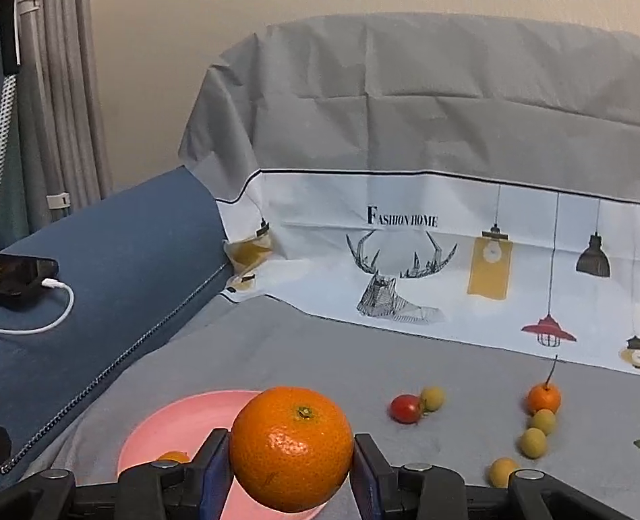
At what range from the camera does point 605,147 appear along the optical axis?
68.6cm

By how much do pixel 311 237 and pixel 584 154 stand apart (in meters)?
0.46

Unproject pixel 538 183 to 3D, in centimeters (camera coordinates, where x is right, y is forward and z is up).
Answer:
(33.3, 71.8, 12.4)

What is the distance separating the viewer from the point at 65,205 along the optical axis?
0.91 metres

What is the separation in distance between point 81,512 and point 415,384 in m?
0.51

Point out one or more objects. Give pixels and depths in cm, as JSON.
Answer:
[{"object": "mandarin", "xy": [291, 457], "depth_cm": 11.6}]

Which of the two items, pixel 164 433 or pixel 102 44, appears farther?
pixel 102 44

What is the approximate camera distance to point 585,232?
710 millimetres

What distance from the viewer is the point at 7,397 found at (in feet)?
1.21

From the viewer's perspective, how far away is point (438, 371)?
0.57 meters

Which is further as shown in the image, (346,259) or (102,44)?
(102,44)

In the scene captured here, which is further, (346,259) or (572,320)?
(346,259)

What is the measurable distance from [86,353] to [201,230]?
0.29 metres

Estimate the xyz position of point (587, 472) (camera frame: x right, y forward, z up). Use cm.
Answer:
(26.2, 40.7, -19.5)

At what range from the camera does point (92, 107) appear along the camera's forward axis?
3.594 ft

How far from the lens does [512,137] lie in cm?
71.7

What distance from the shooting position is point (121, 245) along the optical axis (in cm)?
58.3

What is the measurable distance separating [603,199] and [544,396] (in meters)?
0.38
